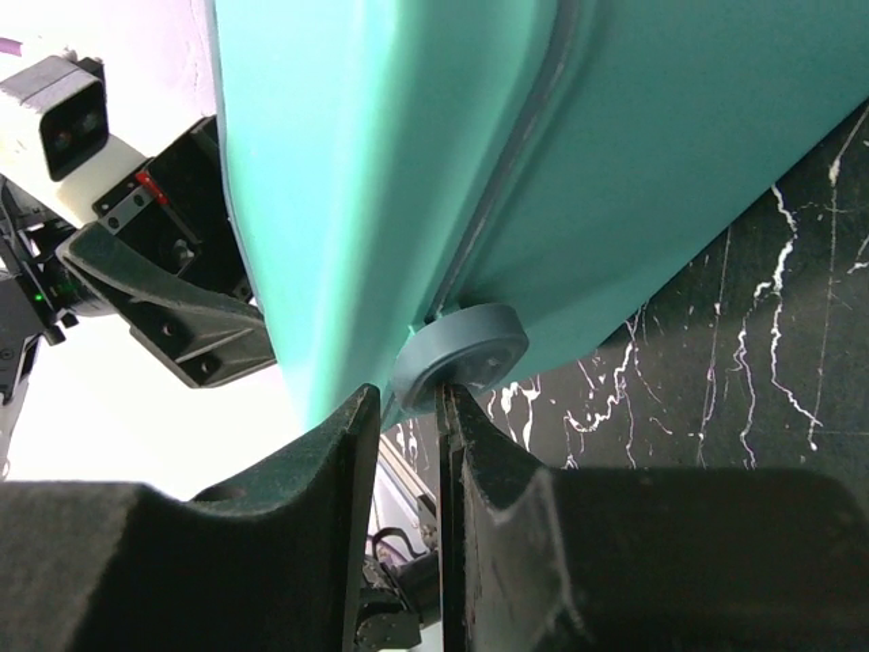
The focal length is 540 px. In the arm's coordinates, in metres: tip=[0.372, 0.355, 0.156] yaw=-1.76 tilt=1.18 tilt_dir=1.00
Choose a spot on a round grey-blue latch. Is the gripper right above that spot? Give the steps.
Round grey-blue latch: pixel (469, 347)
Going straight down, the gripper lands at: (413, 389)
Offset right in the image: about 0.012 m
Offset up in the image: about 0.019 m
Image right, in the arm's axes = (cos(yaw), sin(yaw)) = (cos(-1.76), sin(-1.76)) = (-0.188, -0.982)
Image up, in the arm's axes = (-sin(yaw), cos(yaw)) = (0.982, -0.188)
Move = offset right * image right + offset up * image up = 0.012 * (-0.188, -0.982) + 0.019 * (0.982, -0.188) = (0.016, -0.015) m
Goal = tip + move = (0.372, 0.355) + (0.016, -0.015) = (0.388, 0.340) m
Length of the move = sqrt(0.016^2 + (-0.015)^2) = 0.022 m
Lined up (within 0.02 m)? 0.022 >= 0.02, so no
